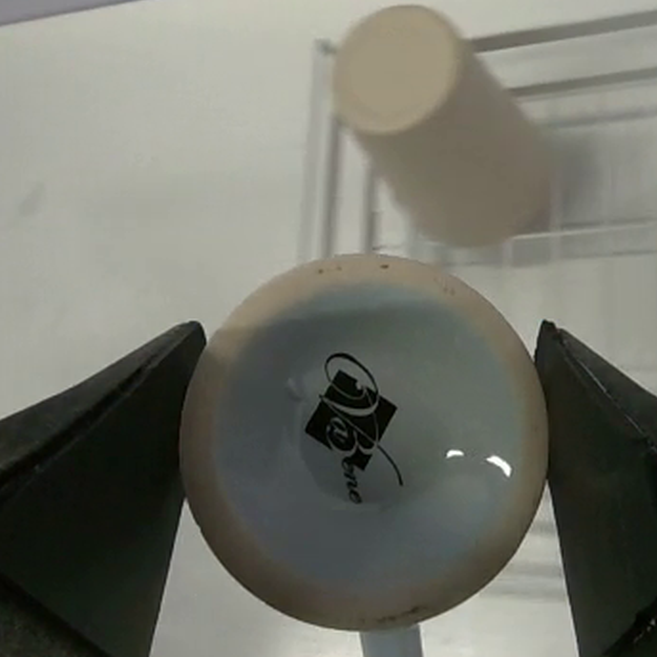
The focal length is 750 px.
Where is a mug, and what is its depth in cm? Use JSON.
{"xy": [365, 440], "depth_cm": 14.0}
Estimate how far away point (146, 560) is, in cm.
11.9
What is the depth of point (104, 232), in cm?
57.8
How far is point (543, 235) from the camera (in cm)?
45.0
